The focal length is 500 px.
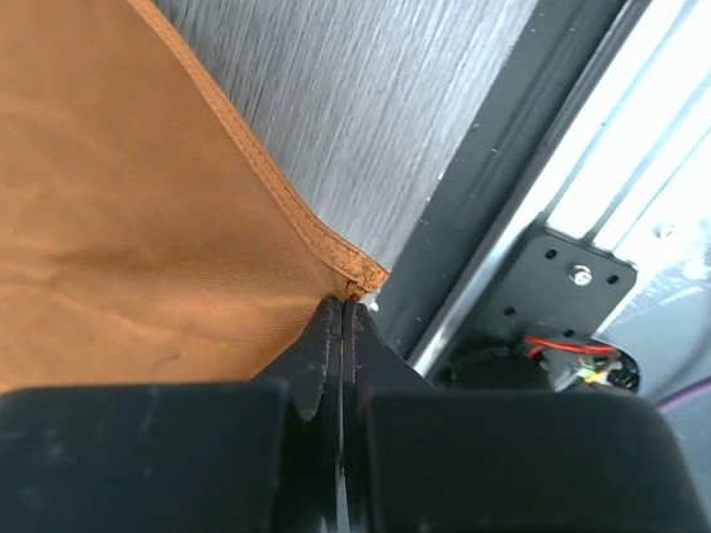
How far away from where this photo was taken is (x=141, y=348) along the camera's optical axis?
0.865 ft

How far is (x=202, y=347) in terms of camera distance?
25.4cm

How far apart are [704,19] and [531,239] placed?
11.9cm

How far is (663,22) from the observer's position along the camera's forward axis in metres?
0.209

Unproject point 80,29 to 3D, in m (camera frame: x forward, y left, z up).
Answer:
(0.207, 0.118, 0.101)

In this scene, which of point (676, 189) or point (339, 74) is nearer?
point (339, 74)

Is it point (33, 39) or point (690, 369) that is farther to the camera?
point (690, 369)

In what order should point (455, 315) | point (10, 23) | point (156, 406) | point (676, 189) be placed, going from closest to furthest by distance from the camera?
point (156, 406) < point (10, 23) < point (676, 189) < point (455, 315)

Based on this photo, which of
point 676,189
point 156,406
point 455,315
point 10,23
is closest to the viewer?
point 156,406

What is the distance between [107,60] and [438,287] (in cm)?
20.6

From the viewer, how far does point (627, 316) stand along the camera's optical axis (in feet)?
0.951

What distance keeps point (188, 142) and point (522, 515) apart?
225mm

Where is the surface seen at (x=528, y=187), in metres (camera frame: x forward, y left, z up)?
(0.251, -0.088, 0.040)

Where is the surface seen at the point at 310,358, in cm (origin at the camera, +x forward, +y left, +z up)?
(9.6, 0.9, -1.8)

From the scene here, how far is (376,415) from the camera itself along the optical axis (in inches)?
1.42

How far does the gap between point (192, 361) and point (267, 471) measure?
0.238 metres

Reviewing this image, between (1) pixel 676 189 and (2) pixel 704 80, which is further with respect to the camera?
(1) pixel 676 189

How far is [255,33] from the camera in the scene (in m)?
0.209

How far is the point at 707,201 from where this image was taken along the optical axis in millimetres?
251

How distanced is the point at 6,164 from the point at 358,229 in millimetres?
176

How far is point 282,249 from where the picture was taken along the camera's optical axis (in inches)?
8.68

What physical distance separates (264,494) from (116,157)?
9.18 inches

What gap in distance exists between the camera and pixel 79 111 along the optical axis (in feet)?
0.738
